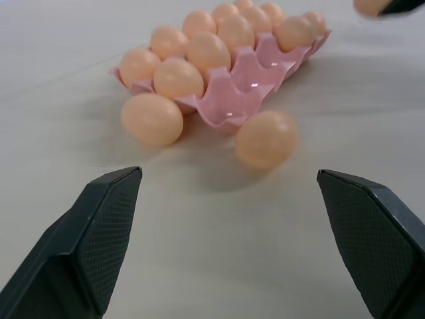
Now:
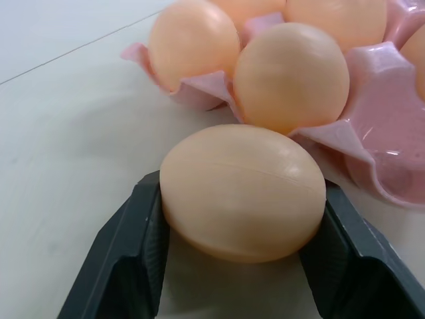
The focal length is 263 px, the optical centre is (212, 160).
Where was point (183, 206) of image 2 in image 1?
[137, 122]
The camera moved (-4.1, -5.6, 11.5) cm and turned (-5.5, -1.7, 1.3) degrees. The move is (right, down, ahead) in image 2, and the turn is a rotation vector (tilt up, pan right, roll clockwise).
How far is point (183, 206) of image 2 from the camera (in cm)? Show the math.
Match in image 1: (137, 122)
Lens distortion: small
With the camera's turn undone = (137, 122) rotated by (5.5, 1.7, -1.3) degrees = (143, 98)
Disparity in y = 98 - 206 = -108 px
Pixels from centre = 98 - 160 = -62 px
Depth = (focal length × move down - pixels from centre × move ahead) / disparity = (263 × (-5.6) - (-62) × 11.5) / (-108) = (-1472.8 - (-713)) / (-108) = -759.8 / (-108) = 7.0 cm
